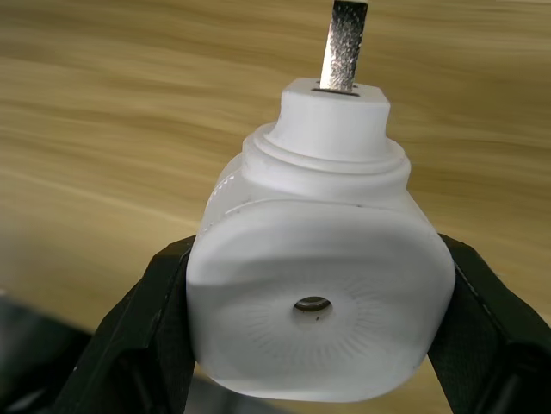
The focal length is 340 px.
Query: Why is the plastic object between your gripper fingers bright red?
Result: It isn't red; the plastic object between my gripper fingers is white.
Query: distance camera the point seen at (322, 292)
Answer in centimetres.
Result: 7.1 cm.
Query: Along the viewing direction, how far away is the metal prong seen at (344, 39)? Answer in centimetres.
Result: 6.6 cm.
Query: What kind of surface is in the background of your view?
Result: It's a light brown surface with a wood-grain pattern.
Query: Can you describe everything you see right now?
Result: I see a white plastic object with rounded corners and a small hole in its face, held between two black gripper fingers. A flat, shiny metal piece sticks out of its far end. Behind it is a light, wood-grained surface, with a dark, blurry area at the lower left.
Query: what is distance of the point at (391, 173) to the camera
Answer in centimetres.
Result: 6.6 cm.
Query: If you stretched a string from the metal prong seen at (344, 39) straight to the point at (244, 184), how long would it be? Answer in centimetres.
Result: 3.6 cm.
